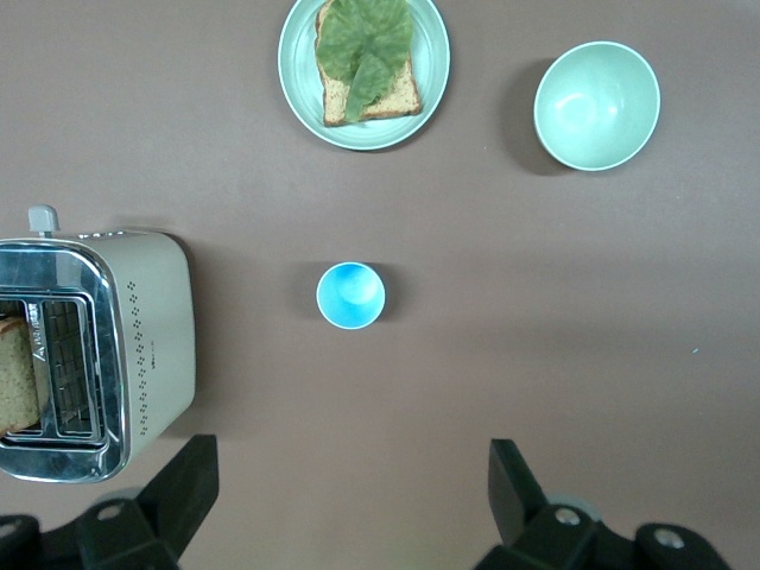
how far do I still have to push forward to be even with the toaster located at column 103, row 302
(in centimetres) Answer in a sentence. The forward offset of the toaster located at column 103, row 302 from the gripper's fingertips along the approach axis is 26.6 cm.
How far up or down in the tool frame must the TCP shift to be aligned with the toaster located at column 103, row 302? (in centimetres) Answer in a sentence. The TCP, moving up or down in the end effector's frame to center on the toaster located at column 103, row 302, needs to go 2.8 cm up.
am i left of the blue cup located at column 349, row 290 no
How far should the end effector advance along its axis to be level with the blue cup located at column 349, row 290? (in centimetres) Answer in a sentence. The blue cup located at column 349, row 290 lies ahead of the gripper tips, along the gripper axis, by 42.9 cm.
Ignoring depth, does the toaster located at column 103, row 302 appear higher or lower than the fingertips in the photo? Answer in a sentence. The toaster located at column 103, row 302 is higher in the photo.
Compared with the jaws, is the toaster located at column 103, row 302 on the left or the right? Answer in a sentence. Relative to the gripper, the toaster located at column 103, row 302 is on the left.
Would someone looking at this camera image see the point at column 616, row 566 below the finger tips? Yes.
